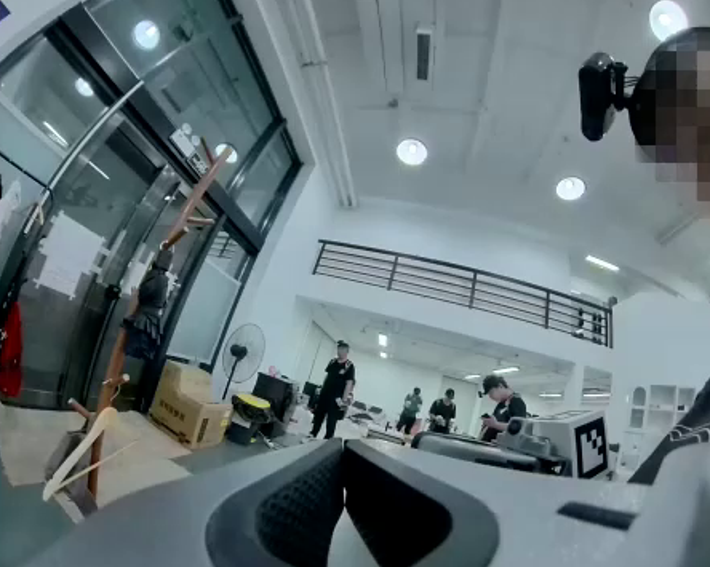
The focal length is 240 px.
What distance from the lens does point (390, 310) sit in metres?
4.07

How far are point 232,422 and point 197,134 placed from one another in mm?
3144

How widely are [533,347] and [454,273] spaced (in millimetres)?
1886

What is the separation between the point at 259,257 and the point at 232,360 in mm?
1500

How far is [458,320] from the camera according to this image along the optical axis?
3.90 meters

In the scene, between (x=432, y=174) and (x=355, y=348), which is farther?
(x=355, y=348)

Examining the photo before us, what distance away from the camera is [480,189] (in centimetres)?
435.6

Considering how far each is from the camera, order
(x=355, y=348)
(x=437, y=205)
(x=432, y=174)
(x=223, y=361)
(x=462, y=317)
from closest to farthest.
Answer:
(x=223, y=361), (x=462, y=317), (x=432, y=174), (x=437, y=205), (x=355, y=348)

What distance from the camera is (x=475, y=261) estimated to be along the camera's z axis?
14.062 ft

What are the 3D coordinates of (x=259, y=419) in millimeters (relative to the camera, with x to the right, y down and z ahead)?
(-1046, 1478, 2254)

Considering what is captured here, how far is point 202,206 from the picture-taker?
7.696 feet

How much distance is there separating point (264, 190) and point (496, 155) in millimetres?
3802

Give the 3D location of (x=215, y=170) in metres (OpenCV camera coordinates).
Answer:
(-0.423, -0.368, 0.666)

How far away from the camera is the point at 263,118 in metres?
3.08

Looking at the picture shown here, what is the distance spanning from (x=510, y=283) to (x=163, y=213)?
201.73 inches

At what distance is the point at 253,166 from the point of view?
2.92m

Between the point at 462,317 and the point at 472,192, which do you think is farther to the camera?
the point at 472,192

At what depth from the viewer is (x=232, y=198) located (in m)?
2.71

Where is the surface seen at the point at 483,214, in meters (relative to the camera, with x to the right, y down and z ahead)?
(2.659, -1.482, 4.774)

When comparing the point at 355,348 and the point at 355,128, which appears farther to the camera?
the point at 355,348

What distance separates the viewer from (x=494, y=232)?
455.7 cm

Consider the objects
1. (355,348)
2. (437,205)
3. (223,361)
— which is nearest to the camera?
(223,361)

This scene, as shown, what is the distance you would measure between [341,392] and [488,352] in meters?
3.13
